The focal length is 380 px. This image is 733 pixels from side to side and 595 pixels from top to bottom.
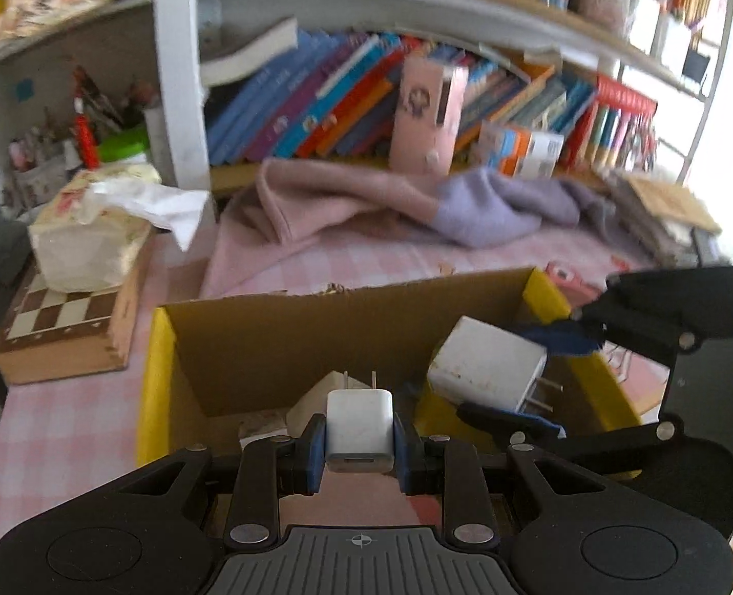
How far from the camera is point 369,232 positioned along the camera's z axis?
1.464 ft

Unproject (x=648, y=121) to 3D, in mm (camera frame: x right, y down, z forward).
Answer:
(588, -388, 577)

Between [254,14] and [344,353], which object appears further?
[254,14]

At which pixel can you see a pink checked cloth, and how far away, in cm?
[69,426], 23.0 cm

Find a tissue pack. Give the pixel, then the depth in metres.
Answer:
[85, 242], 0.240 metres

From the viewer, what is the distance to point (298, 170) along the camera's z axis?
396mm

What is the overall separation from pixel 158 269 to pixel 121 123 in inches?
11.56

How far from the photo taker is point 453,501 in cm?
6.8

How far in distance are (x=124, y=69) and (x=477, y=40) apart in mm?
619

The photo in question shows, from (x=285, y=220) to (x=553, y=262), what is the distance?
0.34 m

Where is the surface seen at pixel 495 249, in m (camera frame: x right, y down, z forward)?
(0.161, -0.062, 0.458)

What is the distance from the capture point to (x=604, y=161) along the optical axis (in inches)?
25.89

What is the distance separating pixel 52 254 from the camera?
0.773ft

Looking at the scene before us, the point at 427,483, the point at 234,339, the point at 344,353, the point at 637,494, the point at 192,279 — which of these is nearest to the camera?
the point at 637,494

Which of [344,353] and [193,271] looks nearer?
[344,353]

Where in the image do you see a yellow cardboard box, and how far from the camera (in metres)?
[156,380], 0.156 metres

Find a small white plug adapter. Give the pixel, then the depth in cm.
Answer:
(359,426), 12.6 cm

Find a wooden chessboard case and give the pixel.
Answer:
(65,324)

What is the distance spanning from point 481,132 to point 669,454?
0.53m

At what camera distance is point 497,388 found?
164 mm

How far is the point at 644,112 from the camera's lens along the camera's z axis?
0.58 metres

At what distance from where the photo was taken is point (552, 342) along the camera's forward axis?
16.7 centimetres
